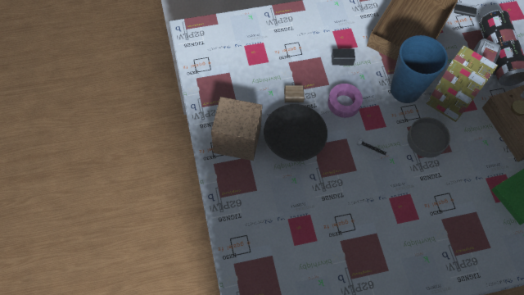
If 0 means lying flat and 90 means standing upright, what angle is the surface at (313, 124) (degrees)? around 46 degrees
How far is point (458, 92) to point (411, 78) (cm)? around 8.1 cm
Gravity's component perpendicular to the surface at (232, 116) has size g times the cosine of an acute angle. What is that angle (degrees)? around 0 degrees
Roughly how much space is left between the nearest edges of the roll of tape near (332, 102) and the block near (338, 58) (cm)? around 4.9 cm
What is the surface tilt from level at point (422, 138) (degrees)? around 0 degrees
